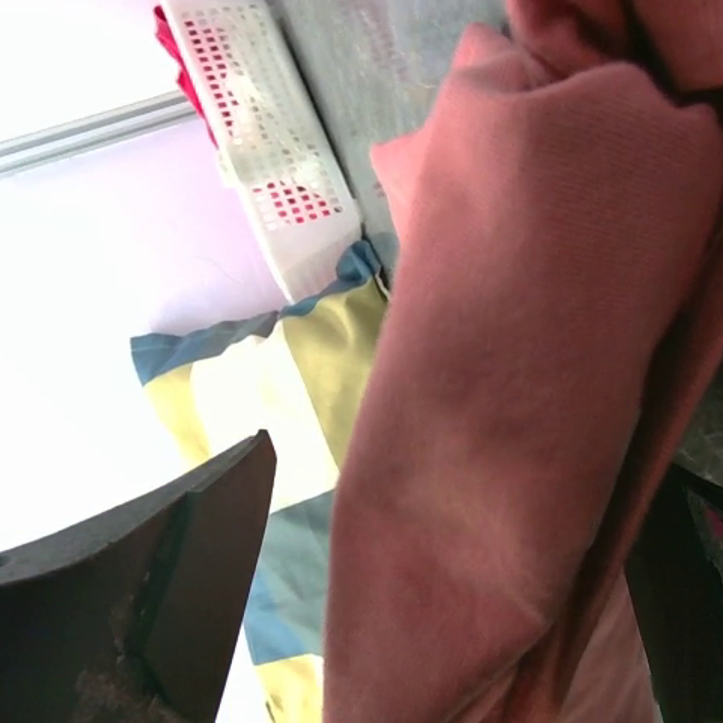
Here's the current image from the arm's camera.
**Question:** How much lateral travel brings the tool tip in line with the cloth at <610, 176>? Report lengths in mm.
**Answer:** Maybe 21 millimeters to the right.

